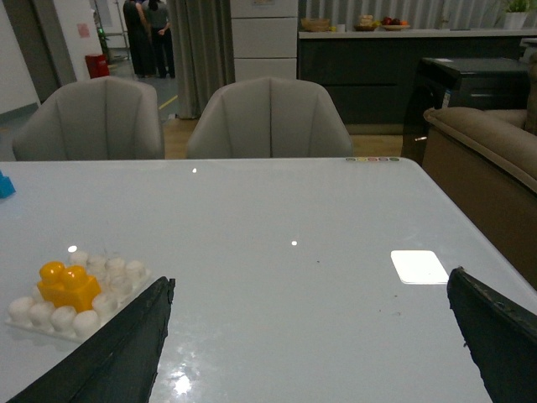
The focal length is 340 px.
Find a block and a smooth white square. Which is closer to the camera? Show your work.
Block: at (68, 286), depth ≈ 40.0 cm
Smooth white square: at (419, 265), depth ≈ 51.0 cm
Compare the depths: 40.0 < 51.0
Answer: block
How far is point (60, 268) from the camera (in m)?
0.417
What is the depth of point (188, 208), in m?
0.675
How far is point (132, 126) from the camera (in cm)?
102.4
